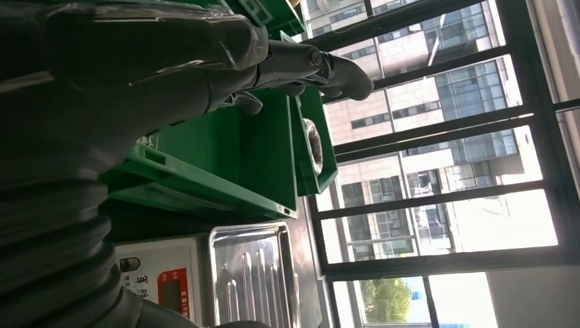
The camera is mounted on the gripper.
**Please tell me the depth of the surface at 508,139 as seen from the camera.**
186 centimetres

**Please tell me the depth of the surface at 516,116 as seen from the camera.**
183 centimetres

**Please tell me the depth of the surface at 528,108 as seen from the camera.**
181 centimetres

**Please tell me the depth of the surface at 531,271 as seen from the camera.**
178 centimetres

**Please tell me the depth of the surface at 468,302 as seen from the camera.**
198 centimetres

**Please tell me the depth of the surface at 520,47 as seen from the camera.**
184 centimetres

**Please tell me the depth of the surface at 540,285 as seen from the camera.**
176 centimetres

